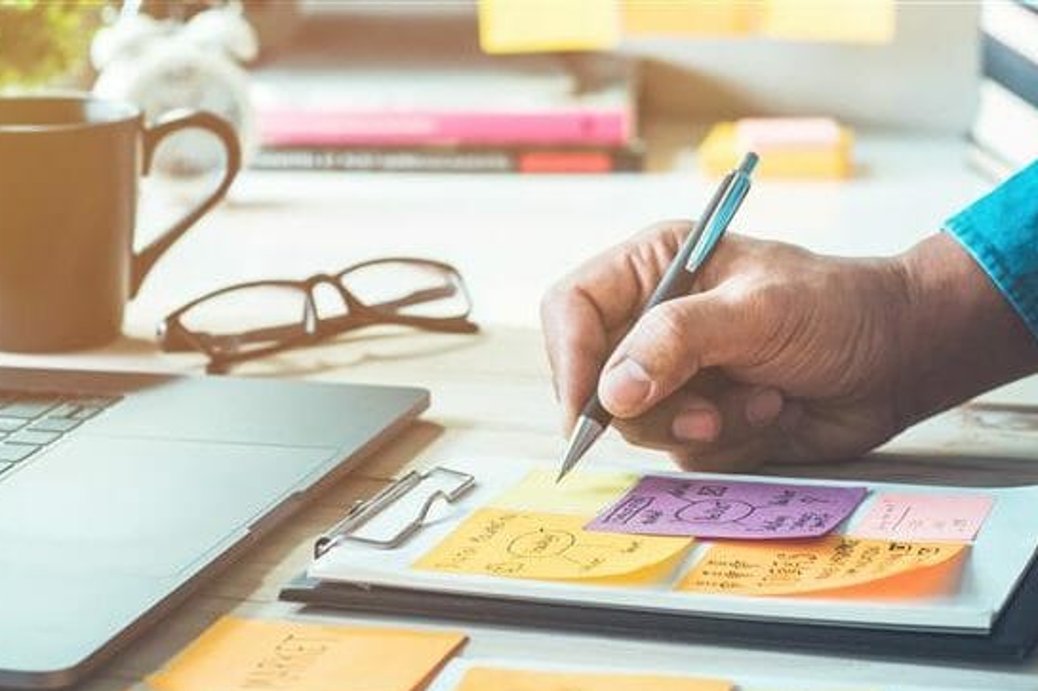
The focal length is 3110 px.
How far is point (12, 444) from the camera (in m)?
1.122
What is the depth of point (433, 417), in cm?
120.0
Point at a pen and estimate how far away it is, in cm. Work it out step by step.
Location: (671, 290)
Edges: (557, 480), (751, 153)
Apparent span = √((751 − 557)² + (480 − 153)²) = 380 px
Actual span ≈ 14.0 cm
Depth = focal length × actual span ÷ apparent span = 3110 × 14.0 ÷ 380 = 114.6 cm
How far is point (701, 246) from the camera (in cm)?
114.3
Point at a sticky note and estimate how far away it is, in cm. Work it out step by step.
Location: (303, 661)
Edges: (147, 680), (463, 642)
Apparent span = √((463 − 147)² + (680 − 642)²) = 318 px
Actual span ≈ 9.7 cm
Depth = focal length × actual span ÷ apparent span = 3110 × 9.7 ÷ 318 = 94.9 cm
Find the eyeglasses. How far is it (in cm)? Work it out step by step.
Location: (317, 311)
Edges: (157, 334), (461, 288)
Apparent span = √((461 − 157)² + (334 − 288)²) = 307 px
Actual span ≈ 13.2 cm
Depth = focal length × actual span ÷ apparent span = 3110 × 13.2 ÷ 307 = 133.7 cm
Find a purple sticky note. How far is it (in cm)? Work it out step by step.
Location: (728, 509)
Edges: (587, 526), (858, 505)
Apparent span = √((858 − 587)² + (526 − 505)²) = 272 px
Actual span ≈ 9.0 cm
Depth = focal length × actual span ÷ apparent span = 3110 × 9.0 ÷ 272 = 102.9 cm
